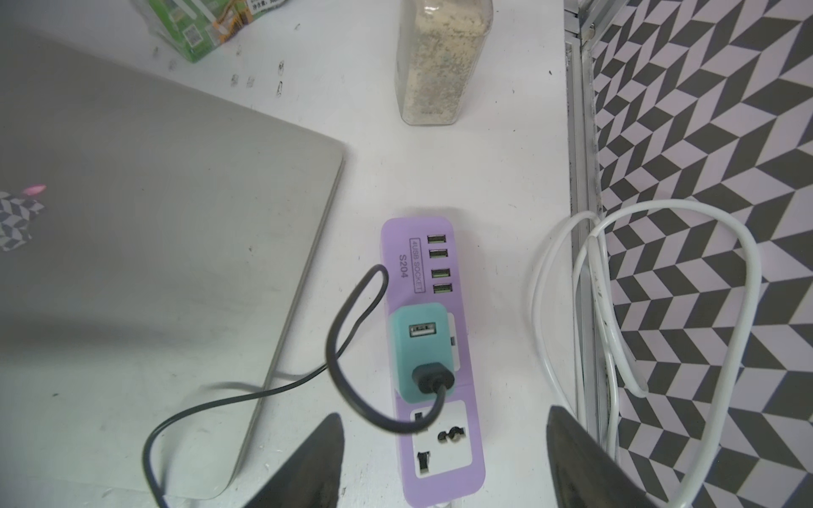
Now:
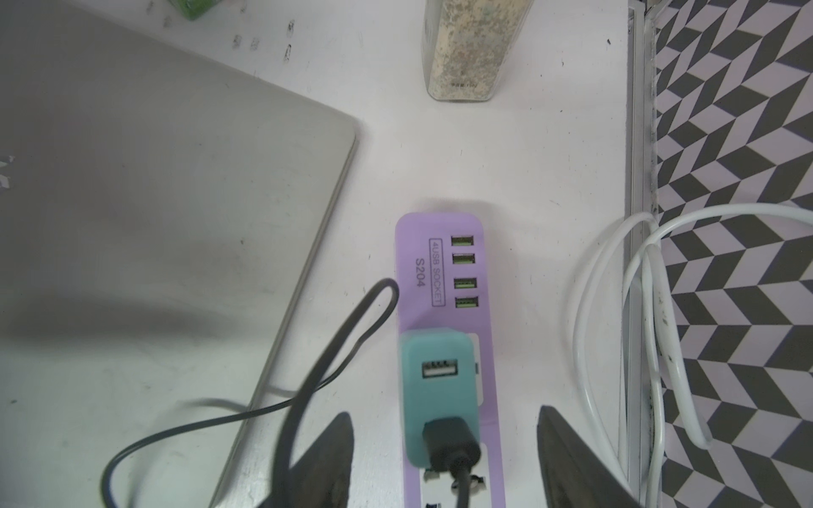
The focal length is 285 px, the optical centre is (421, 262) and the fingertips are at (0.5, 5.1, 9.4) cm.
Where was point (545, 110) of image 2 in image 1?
[500, 130]
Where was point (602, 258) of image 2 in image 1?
[552, 248]
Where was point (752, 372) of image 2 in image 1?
[676, 334]
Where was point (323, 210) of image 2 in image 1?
[318, 220]
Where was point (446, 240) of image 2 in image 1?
[423, 239]
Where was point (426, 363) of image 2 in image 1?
[412, 326]
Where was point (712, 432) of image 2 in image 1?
[650, 388]
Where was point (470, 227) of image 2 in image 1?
[443, 228]
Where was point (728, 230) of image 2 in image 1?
[653, 222]
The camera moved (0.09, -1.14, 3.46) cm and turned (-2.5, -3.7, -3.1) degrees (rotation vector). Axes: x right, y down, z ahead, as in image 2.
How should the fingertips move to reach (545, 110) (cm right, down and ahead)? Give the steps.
In image 1: (500, 130)
Lens distortion: small
With the camera's turn undone = (500, 130) rotated by (2.5, 3.7, 3.1) degrees = (530, 117)
Disparity in x = 530 − 545 = -15 px
Pixels from centre = 530 − 421 = 109 px
Depth = (focal length × move right − pixels from centre × move ahead) / disparity = (285 × 0.09 − 109 × 3.46) / (-15) = (25.65 − 377.14) / (-15) = -351.49 / (-15) = 23.4 cm
Right of the camera ≈ 10.1 cm
Down from the camera ≈ -11.7 cm
Offset = (right, down, depth) − fingertips = (10.1, -11.7, 23.4) − (0.5, 5.1, 9.4) = (9.6, -16.8, 14.0) cm
If I closed now, would that point be between the fingertips? no
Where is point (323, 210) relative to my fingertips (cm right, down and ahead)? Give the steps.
In image 1: (318, 220)
Lens distortion: small
With the camera's turn undone = (318, 220) rotated by (2.5, 3.7, 3.1) degrees = (340, 203)
Disparity in x = 340 − 323 = 17 px
Pixels from centre = 340 − 421 = -81 px
Depth = (focal length × move right − pixels from centre × move ahead) / disparity = (285 × 0.09 − (-81) × 3.46) / 17 = (25.65 − (-280.26)) / 17 = 305.91 / 17 = 18.0 cm
Right of the camera ≈ -6.2 cm
Down from the camera ≈ -3.1 cm
Offset = (right, down, depth) − fingertips = (-6.2, -3.1, 18.0) − (0.5, 5.1, 9.4) = (-6.7, -8.2, 8.6) cm
If I closed now, would that point be between the fingertips? no
